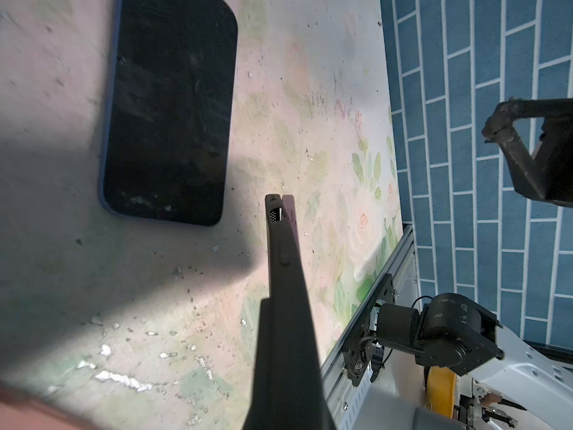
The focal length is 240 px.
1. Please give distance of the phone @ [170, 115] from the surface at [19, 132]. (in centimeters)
Around 6.5 cm.
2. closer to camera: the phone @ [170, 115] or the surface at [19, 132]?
Should be the surface at [19, 132].
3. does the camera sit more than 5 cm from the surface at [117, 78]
yes
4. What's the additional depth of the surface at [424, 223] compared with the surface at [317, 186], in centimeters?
Something like 31.5 cm.
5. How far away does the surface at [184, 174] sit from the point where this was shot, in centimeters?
The depth is 15.2 cm.
